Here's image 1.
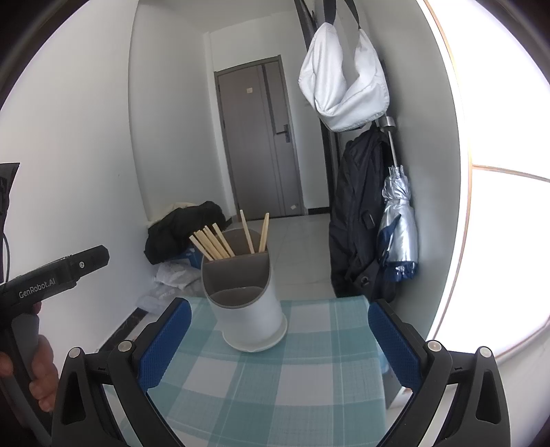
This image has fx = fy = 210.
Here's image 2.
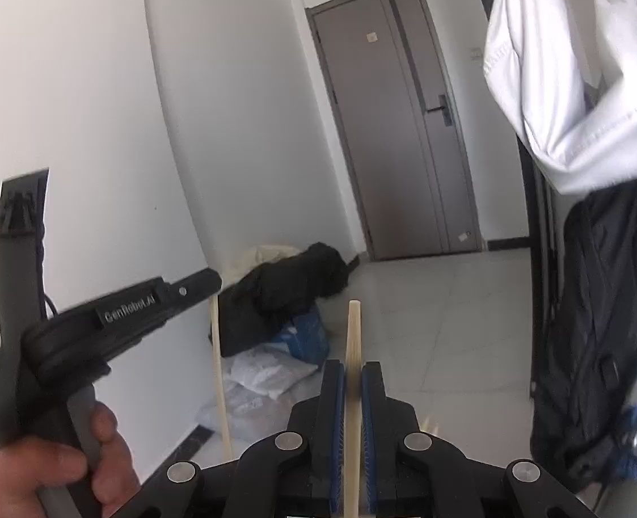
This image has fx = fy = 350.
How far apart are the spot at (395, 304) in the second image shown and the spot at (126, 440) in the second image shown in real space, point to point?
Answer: roughly 146.6 cm
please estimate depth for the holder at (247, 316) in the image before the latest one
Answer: roughly 27.7 cm
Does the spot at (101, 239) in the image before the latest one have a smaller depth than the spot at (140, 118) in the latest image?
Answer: yes
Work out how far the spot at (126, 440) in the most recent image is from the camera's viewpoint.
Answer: roughly 89.6 cm
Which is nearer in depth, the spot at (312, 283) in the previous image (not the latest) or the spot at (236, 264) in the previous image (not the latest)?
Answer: the spot at (236, 264) in the previous image (not the latest)
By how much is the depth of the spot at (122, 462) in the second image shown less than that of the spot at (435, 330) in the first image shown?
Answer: 15.7 cm
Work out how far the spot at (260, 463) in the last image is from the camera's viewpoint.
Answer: roughly 6.9 cm
